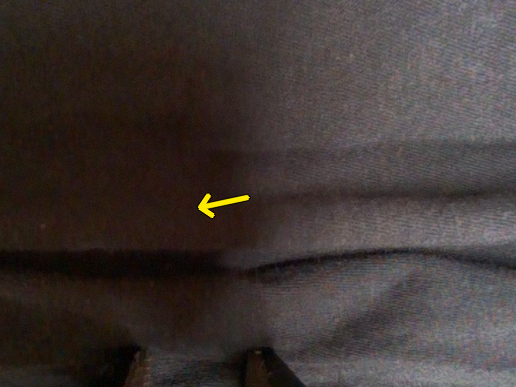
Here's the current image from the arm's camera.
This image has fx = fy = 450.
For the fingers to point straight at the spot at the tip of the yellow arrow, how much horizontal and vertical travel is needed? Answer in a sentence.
I'd say 0.1 cm right and 3.5 cm up.
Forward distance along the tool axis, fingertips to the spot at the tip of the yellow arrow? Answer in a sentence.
I'd say 0.6 cm.
